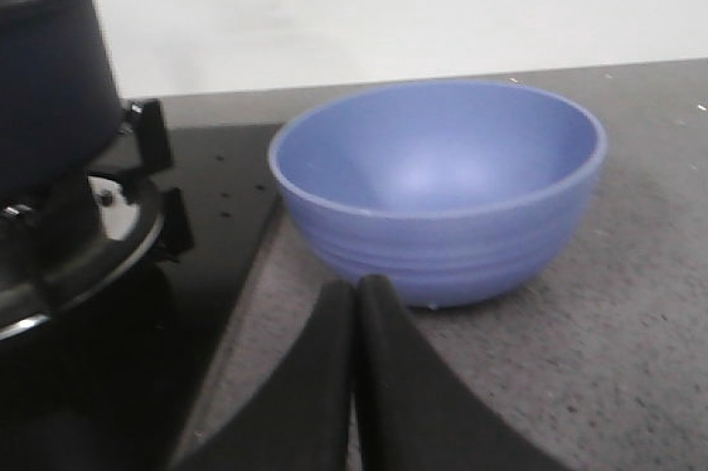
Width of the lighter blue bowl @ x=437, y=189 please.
~11.9cm.
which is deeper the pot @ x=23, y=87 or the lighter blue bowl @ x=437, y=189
The lighter blue bowl.
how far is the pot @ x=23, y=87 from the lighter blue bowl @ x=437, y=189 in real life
~21.0cm.
